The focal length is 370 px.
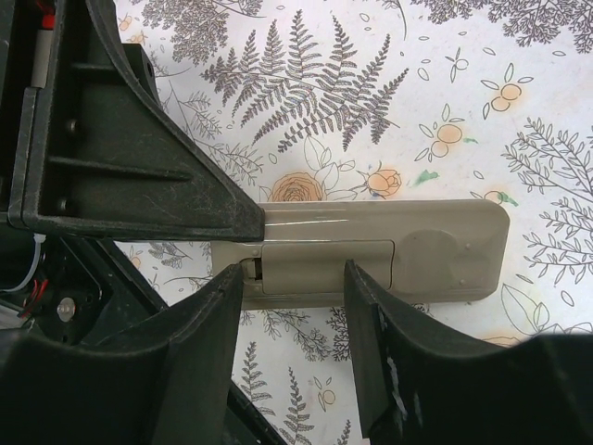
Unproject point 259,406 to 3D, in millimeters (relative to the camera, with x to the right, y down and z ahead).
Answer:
(-22, 109, 219)

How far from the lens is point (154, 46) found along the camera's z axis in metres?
0.312

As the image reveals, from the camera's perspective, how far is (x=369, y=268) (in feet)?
0.517

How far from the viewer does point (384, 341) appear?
8.2 cm

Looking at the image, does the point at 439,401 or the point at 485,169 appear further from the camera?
the point at 485,169

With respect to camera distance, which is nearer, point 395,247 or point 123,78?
point 123,78

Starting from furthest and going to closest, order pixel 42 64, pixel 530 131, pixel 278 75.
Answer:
1. pixel 278 75
2. pixel 530 131
3. pixel 42 64

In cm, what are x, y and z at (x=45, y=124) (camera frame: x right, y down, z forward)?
(-8.7, -3.5, 12.4)

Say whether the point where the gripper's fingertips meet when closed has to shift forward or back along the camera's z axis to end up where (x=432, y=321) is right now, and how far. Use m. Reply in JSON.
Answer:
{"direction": "back", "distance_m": 0.060}

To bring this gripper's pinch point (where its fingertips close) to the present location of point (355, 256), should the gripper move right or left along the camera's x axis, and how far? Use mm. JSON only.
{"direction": "right", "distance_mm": 26}

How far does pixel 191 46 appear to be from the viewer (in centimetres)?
29.4

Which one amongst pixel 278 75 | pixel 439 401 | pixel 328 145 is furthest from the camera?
pixel 278 75

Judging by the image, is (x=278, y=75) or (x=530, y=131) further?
(x=278, y=75)

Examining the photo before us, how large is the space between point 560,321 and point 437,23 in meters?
0.175

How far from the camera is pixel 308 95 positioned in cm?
24.2

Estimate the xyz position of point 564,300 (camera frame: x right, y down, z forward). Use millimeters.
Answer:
(125, 35, 167)

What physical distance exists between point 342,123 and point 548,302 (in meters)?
0.147

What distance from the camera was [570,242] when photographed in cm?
17.0

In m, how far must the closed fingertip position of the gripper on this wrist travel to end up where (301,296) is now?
0.015

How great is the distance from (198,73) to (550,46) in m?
0.233

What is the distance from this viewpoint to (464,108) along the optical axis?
20.0 centimetres

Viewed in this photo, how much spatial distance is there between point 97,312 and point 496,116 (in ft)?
1.014

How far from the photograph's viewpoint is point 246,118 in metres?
0.259

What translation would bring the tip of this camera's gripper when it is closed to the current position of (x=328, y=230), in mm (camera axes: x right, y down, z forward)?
(15, -18, 4)

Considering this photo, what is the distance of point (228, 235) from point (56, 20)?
3.87 inches

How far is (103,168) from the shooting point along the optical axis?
0.133 meters

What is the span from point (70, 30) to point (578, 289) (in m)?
0.238
